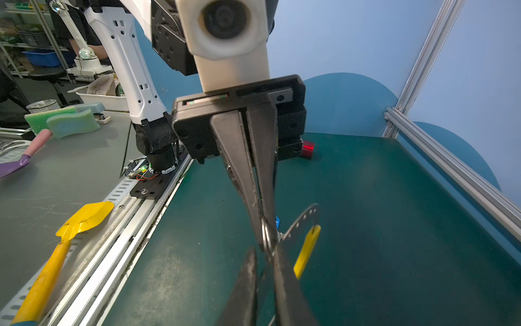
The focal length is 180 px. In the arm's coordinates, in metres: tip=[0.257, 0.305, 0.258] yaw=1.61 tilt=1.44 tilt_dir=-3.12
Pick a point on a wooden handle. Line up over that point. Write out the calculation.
Wooden handle: at (51, 267)
Going straight down, the gripper lands at: (262, 257)
Offset right in the image ≈ -0.312 m
Offset up in the image ≈ 0.090 m, ignoring height (the point only appears below the landing spot because of the viewpoint)
Image right, in the arm's axes = (cos(yaw), sin(yaw)) = (cos(1.61), sin(1.61)) = (-0.039, 0.999)
Image up, in the arm's axes = (-sin(yaw), cos(yaw)) = (-0.999, -0.039)
Move = offset right × image right + offset up × image up = -0.312 × (-0.039, 0.999) + 0.090 × (-0.999, -0.039) = (-0.078, -0.315) m
Goal = tip + move = (0.257, 0.305) + (-0.078, -0.315) = (0.179, -0.010) m
Distance to move = √((-0.078)² + (-0.315)²) = 0.325 m
Already lined up (within 0.02 m)? 0.325 ≥ 0.02, so no
